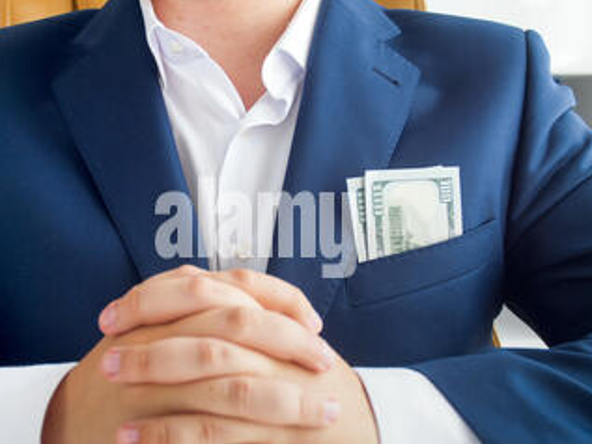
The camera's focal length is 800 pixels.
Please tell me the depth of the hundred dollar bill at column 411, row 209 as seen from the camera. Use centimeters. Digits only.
57.2
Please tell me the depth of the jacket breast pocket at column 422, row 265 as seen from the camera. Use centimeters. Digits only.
56.5
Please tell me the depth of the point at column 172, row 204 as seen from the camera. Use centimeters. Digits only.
55.0
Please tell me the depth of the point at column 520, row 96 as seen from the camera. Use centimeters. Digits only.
61.4
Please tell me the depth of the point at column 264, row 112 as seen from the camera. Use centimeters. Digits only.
58.8
